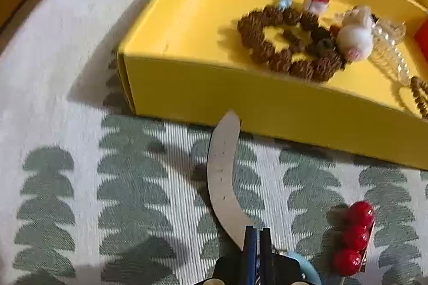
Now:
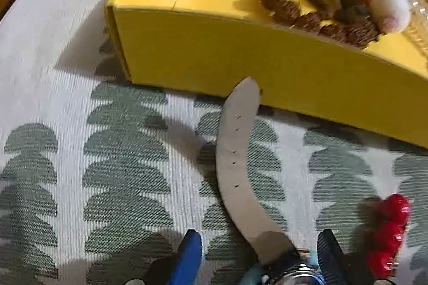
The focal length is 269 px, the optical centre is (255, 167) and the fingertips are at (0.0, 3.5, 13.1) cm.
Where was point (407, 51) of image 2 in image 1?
[372, 75]
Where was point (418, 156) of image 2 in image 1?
[381, 168]
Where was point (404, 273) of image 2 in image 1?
[373, 269]
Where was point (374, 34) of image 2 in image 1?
[340, 64]
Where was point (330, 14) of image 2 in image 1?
[302, 48]
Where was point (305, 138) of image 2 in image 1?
[280, 158]
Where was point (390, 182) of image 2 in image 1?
[356, 191]
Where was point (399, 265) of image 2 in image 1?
[367, 262]
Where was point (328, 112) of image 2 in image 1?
[299, 135]
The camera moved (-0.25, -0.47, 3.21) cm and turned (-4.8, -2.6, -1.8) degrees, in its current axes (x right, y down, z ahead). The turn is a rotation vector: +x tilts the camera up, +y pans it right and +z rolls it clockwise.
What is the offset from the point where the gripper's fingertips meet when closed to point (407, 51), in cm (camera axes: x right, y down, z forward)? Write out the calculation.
Match in image 1: (372, 75)
Lens distortion: too large to triangulate
Depth ~ 18.9 cm
Right of the camera ~ 13.1 cm
Down from the camera ~ -10.0 cm
From the fingertips = (right, down, depth) - fingertips = (13.1, -10.0, 18.9) - (0.0, 3.5, 13.1) = (13.1, -13.5, 5.8) cm
Would the fingertips close on that exact spot? no
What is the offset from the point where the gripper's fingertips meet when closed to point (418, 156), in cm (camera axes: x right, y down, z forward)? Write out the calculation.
Match in image 1: (381, 168)
Lens distortion: too large to triangulate
Depth ~ 16.8 cm
Right of the camera ~ 11.7 cm
Down from the camera ~ -0.8 cm
From the fingertips = (right, down, depth) - fingertips = (11.7, -0.8, 16.8) - (0.0, 3.5, 13.1) = (11.7, -4.3, 3.7) cm
Would the fingertips close on that exact spot? no
